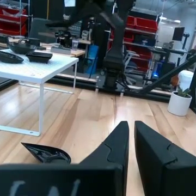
**Question:** Is the teardrop plate located at (47, 154) positioned less than 50 centimeters from the arm's fingertips?
[A] Yes
[B] No
**Answer:** A

